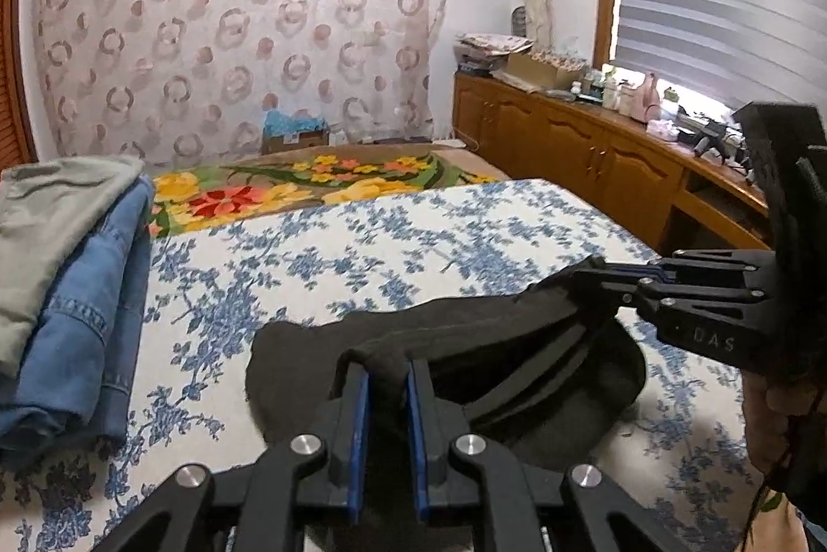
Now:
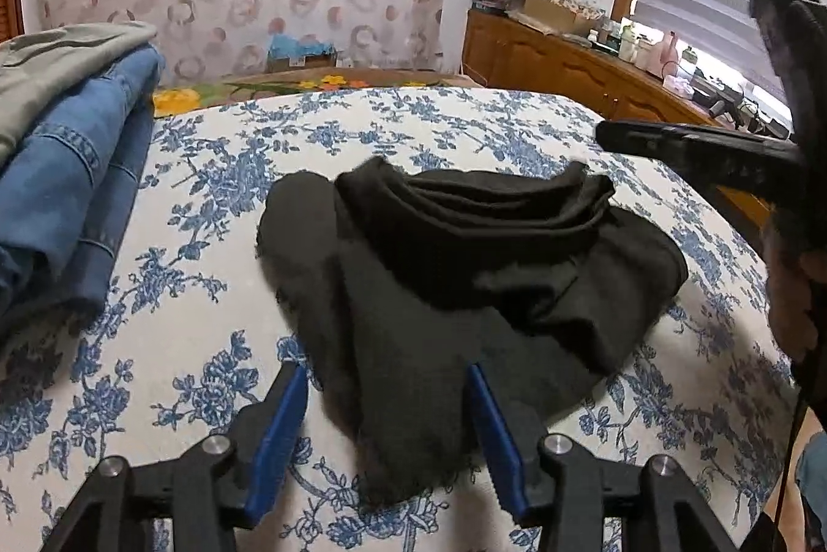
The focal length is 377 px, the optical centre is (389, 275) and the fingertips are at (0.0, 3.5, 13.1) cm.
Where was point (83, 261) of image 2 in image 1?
[104, 402]
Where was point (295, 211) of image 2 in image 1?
[273, 367]
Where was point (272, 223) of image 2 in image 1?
[255, 373]
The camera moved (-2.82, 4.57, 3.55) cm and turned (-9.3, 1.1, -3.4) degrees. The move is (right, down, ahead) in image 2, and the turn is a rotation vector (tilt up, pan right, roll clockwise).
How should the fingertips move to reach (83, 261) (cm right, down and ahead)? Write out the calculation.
In image 1: (104, 402)
Lens distortion: too large to triangulate
Depth ~ 13.8 cm
Right of the camera ~ -14.9 cm
Down from the camera ~ -0.7 cm
Offset = (right, down, depth) - fingertips = (-14.9, -0.7, 13.8) - (0.0, 3.5, 13.1) = (-14.9, -4.2, 0.7) cm
If I closed now, would that point be between the fingertips? no
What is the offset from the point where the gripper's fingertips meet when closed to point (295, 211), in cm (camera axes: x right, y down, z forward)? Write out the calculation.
In image 1: (273, 367)
Lens distortion: too large to triangulate
Depth ~ 17.8 cm
Right of the camera ~ -4.6 cm
Down from the camera ~ -3.1 cm
Offset = (right, down, depth) - fingertips = (-4.6, -3.1, 17.8) - (0.0, 3.5, 13.1) = (-4.6, -6.6, 4.7) cm
If I closed now, would that point be between the fingertips? no
